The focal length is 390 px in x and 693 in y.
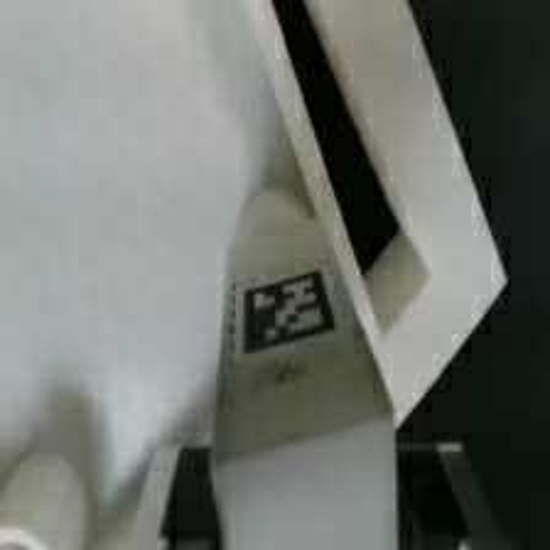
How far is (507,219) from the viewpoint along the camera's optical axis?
15.8 centimetres

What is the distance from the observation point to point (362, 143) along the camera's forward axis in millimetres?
147

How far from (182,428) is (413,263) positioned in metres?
0.090

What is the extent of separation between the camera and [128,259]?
0.149 m

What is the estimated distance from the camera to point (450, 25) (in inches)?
5.59

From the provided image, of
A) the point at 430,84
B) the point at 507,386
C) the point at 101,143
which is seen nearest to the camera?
the point at 430,84

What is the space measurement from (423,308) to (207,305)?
0.074 meters

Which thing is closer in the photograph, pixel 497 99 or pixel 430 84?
pixel 430 84

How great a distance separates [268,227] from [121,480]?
0.080 m

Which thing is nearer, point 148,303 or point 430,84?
point 430,84

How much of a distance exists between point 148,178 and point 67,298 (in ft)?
0.139

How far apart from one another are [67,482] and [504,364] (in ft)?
0.591

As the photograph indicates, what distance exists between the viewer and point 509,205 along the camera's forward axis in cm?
15.7

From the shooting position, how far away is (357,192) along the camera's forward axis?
0.151 m

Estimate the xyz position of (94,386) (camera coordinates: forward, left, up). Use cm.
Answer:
(13.7, 6.5, -2.3)

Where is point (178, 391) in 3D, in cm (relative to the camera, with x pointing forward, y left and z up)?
(14.0, 3.6, -2.5)

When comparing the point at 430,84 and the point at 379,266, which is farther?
the point at 379,266

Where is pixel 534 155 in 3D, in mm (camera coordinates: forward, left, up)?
(154, -101, 26)

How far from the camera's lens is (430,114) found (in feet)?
0.394

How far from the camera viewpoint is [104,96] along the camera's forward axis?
0.137 metres

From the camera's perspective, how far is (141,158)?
0.467 feet

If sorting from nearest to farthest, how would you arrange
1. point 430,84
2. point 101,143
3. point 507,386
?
point 430,84 < point 101,143 < point 507,386
